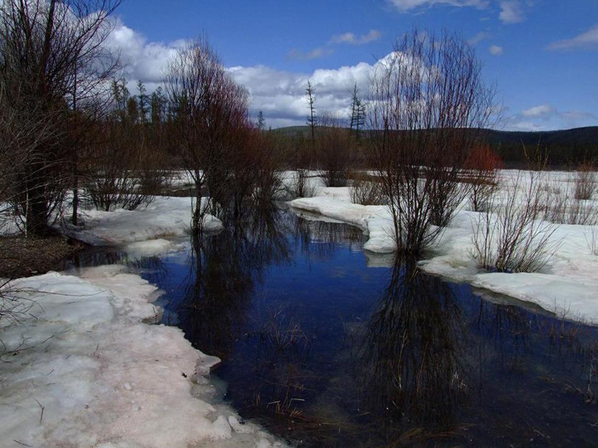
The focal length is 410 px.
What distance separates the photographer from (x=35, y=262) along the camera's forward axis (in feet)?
26.5

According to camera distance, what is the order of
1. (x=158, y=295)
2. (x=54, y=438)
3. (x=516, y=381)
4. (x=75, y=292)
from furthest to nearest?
(x=158, y=295), (x=75, y=292), (x=516, y=381), (x=54, y=438)

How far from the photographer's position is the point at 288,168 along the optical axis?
23.5 metres

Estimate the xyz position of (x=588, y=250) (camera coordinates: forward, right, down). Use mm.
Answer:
(8844, 6204, 558)

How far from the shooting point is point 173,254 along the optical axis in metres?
10.2

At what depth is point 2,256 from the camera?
4215 mm

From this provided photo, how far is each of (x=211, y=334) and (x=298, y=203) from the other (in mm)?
14428

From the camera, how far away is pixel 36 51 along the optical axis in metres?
8.91

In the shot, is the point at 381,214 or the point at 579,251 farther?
the point at 381,214

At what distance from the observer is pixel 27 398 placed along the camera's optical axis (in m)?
3.48

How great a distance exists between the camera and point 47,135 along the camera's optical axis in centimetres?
543

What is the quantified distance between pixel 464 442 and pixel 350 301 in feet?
12.0

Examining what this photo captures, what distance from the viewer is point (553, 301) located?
657cm

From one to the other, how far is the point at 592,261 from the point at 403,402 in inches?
251

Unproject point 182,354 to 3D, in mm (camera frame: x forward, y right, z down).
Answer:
(4887, -1380, 1549)

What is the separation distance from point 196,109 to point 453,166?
23.0 feet

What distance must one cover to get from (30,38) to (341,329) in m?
8.80

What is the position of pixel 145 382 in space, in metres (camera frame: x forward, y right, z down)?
(4.09, -1.52, 1.57)

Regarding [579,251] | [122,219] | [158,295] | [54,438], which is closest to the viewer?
[54,438]

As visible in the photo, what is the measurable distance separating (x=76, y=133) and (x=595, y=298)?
11117 mm

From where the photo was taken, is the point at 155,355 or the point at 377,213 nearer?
the point at 155,355

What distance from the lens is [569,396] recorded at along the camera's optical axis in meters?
4.30

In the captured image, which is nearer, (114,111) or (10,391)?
(10,391)
